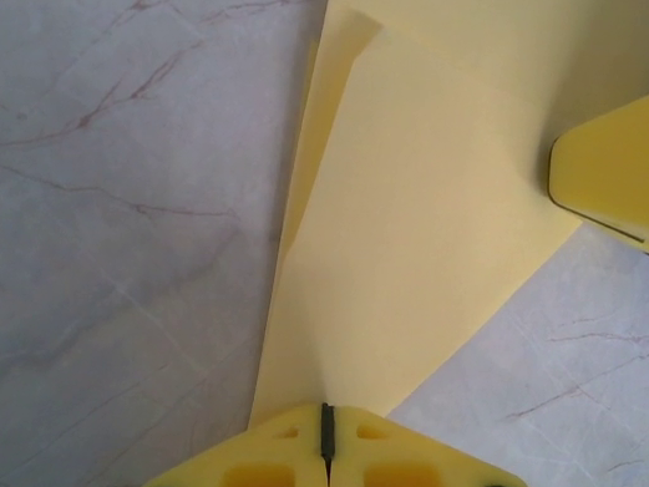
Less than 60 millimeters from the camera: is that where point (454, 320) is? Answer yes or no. no
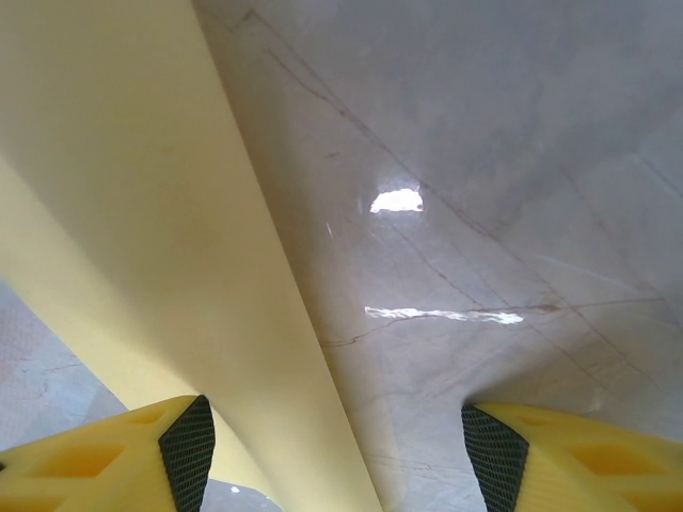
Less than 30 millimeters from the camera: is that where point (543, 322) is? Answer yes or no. no
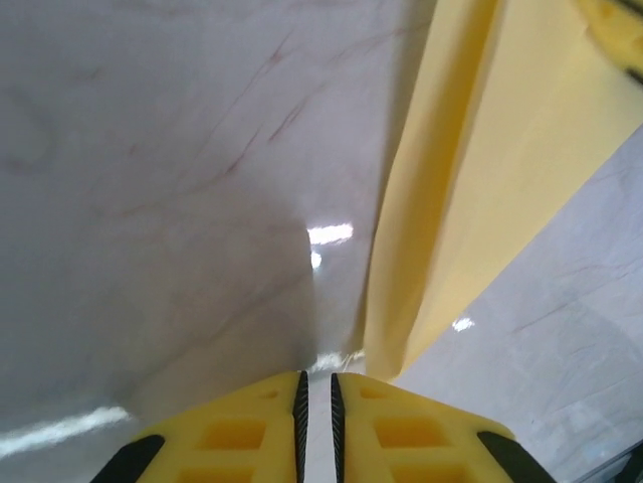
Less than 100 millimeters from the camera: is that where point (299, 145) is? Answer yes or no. yes
